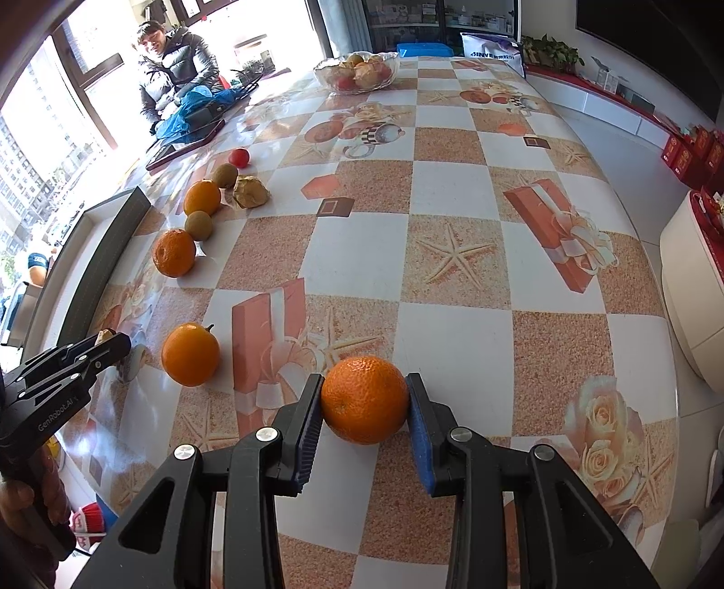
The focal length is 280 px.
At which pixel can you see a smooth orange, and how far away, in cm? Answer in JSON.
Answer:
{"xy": [190, 354], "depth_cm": 12.4}

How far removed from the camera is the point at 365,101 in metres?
0.283

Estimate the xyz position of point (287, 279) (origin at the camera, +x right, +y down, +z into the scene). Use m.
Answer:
(-0.048, -0.019, 0.168)

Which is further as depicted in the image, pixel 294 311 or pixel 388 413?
pixel 294 311

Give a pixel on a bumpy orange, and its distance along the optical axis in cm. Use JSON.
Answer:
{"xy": [365, 399], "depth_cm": 9.5}

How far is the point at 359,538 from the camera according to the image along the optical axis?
97 mm

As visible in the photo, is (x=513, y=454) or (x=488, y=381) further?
(x=488, y=381)

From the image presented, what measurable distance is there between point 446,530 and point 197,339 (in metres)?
0.154

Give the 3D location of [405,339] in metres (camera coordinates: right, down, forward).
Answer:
(0.021, 0.015, 0.140)

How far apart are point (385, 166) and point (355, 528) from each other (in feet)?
0.795

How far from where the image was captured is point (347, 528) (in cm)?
10.0

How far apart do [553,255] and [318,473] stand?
0.182 m

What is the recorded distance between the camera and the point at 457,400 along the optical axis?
12.1 centimetres

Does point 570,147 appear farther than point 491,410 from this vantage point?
Yes

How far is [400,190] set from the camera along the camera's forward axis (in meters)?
0.189

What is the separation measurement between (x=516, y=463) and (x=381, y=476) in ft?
0.220

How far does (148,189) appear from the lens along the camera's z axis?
29.7 cm

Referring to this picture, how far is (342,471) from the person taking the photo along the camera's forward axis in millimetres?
114

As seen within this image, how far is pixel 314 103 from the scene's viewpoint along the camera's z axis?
305 mm
